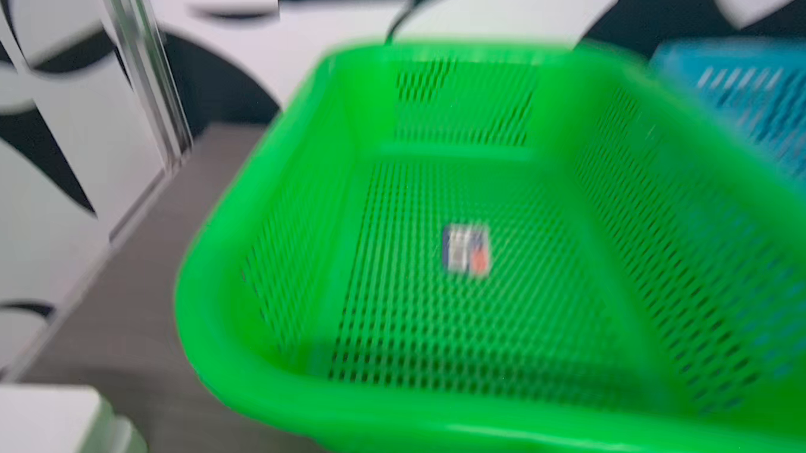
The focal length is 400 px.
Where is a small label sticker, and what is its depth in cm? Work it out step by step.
Location: (464, 237)
Edges: (442, 250), (489, 250)
Apparent size = 489 - 442 = 47 px
Real size ≈ 3.6 cm
Distance from the camera = focal length · real size / apparent size = 400 · 3.6 / 47 = 30.6 cm
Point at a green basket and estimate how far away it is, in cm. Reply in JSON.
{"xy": [675, 341], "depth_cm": 21.5}
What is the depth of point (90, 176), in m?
0.392
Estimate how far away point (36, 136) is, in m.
0.332
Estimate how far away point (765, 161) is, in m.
0.210
